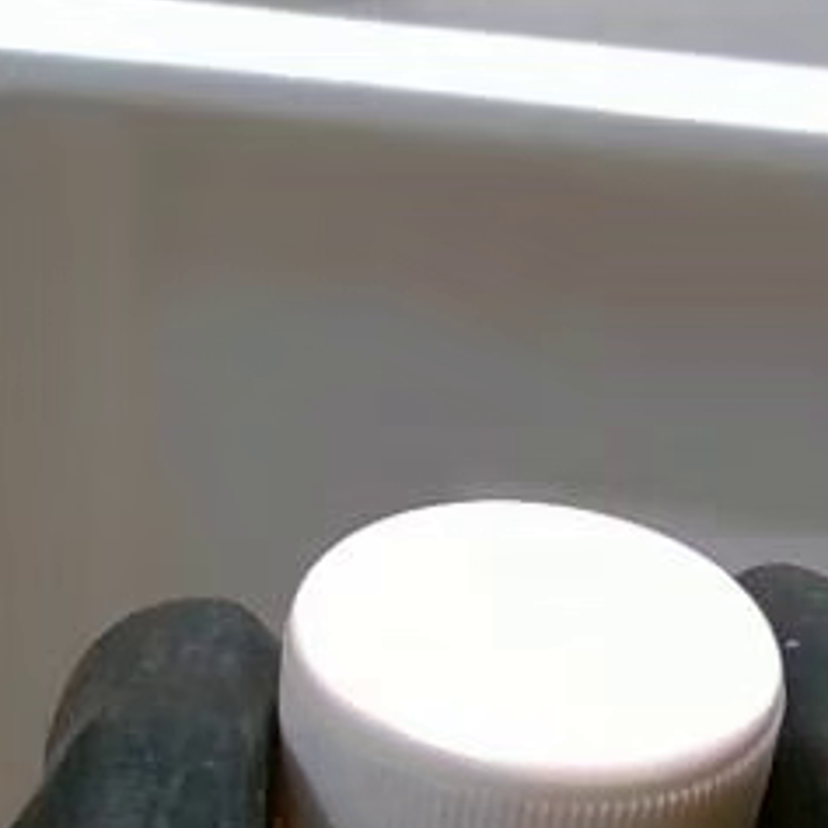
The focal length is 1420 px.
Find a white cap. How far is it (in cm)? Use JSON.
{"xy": [532, 696], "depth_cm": 7.4}
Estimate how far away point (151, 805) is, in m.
0.069
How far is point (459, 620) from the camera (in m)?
0.079
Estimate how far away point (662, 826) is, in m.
0.071
